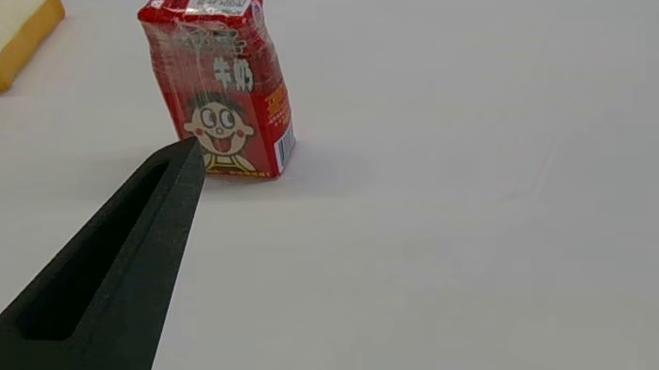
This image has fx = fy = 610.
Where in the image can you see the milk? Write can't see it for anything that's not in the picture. (217, 80)
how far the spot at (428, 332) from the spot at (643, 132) About 16.4 cm.
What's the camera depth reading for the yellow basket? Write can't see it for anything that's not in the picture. can't see it
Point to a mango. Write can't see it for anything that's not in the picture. can't see it
